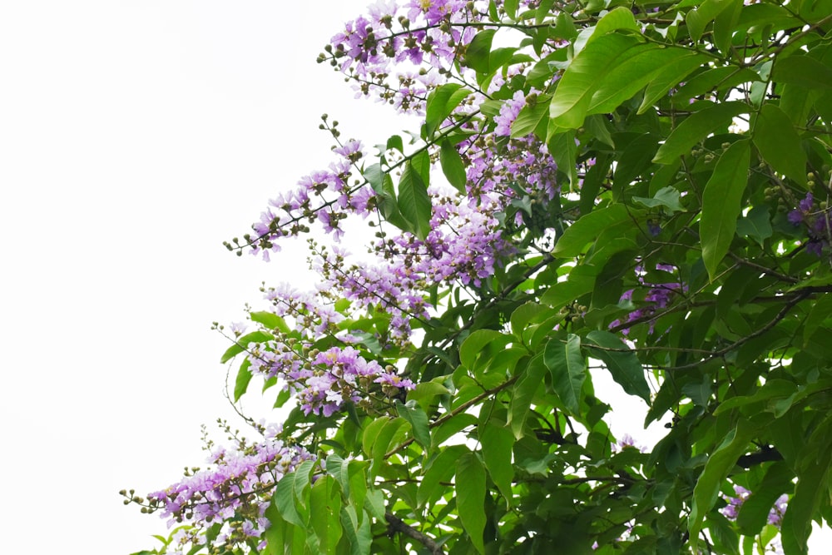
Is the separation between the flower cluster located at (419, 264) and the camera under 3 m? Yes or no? Yes
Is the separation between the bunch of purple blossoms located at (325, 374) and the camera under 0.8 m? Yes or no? No
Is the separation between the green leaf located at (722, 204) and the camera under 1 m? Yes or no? No
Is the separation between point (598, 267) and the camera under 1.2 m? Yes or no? No
